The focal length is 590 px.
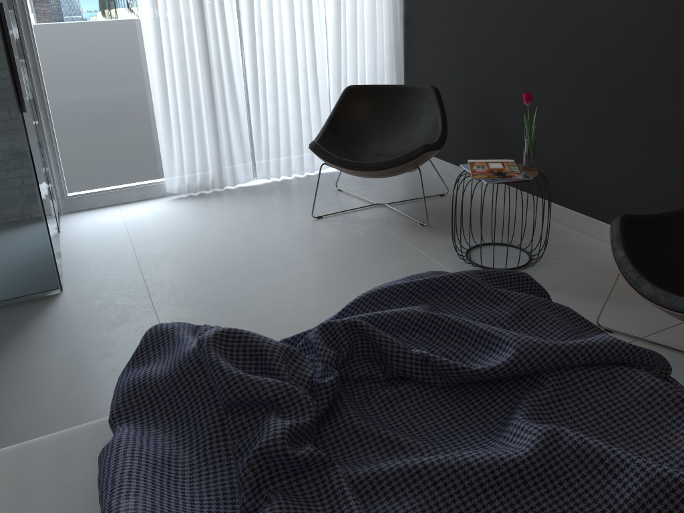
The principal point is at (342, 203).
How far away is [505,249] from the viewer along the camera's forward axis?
2.95 metres

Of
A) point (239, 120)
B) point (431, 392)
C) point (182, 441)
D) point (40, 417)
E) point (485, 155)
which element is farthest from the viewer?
point (239, 120)

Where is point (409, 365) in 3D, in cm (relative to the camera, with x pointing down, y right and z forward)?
(29, 12, 108)

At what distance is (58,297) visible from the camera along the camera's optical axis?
268cm

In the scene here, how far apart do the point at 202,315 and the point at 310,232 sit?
96cm

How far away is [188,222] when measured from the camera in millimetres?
3516

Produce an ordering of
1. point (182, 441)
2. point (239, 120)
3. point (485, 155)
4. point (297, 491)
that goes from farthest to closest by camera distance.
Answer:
point (239, 120) → point (485, 155) → point (182, 441) → point (297, 491)

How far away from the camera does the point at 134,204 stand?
12.7 feet

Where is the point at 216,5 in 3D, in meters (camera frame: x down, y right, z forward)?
(-1.26, -0.80, 3.76)

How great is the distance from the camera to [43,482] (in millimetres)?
1055

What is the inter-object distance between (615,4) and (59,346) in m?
2.79

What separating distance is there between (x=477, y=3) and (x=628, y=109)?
1.23m

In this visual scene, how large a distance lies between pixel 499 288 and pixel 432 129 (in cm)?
231

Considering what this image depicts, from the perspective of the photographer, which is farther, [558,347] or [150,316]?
[150,316]

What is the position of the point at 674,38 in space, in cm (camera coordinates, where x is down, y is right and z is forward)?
(-69, 138, 245)

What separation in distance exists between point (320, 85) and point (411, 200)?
3.71ft

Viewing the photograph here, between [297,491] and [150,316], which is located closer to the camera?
[297,491]

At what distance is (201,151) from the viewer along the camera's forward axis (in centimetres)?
396

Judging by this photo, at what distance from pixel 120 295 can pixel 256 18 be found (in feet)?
6.86

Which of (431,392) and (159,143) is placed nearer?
(431,392)

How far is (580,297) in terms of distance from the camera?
97.1 inches

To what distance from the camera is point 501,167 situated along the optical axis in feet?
8.96

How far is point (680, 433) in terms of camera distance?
3.07 feet
